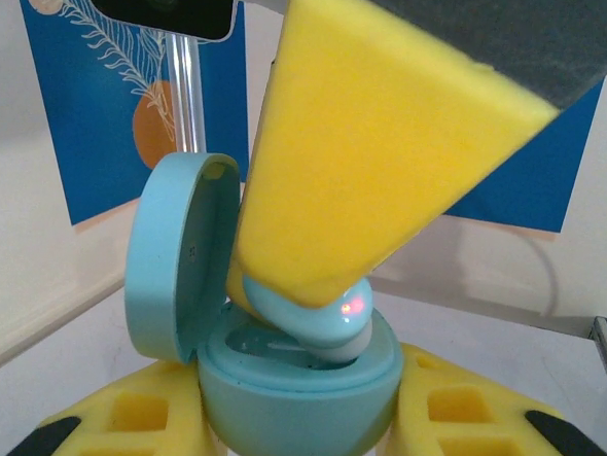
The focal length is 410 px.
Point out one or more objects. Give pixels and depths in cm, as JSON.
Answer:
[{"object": "pale blue earbud", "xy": [321, 319], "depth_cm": 5.8}, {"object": "pale blue charging case", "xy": [295, 400], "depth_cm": 6.1}]

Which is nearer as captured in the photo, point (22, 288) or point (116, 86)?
point (22, 288)

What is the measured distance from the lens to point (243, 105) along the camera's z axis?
0.733 meters

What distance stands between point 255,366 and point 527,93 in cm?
5.3

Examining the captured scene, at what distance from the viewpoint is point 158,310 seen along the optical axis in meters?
0.062

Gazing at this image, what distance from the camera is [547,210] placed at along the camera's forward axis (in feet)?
1.955

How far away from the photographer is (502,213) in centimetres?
62.3

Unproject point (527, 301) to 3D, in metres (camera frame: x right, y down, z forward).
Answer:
(0.362, 0.118, 0.658)

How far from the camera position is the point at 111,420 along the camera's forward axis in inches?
2.53

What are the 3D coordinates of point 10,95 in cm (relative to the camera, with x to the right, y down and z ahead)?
(-36.0, -16.3, 48.3)

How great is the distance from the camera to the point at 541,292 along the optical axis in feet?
2.112

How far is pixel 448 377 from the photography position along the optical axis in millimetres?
73

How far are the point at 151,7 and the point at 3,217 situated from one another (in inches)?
20.36

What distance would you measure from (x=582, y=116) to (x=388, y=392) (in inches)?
24.24

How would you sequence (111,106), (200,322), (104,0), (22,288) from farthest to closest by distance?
(111,106) > (22,288) > (104,0) > (200,322)

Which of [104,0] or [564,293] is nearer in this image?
[104,0]

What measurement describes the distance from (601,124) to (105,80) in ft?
2.314

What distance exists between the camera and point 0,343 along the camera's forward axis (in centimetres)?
52.6
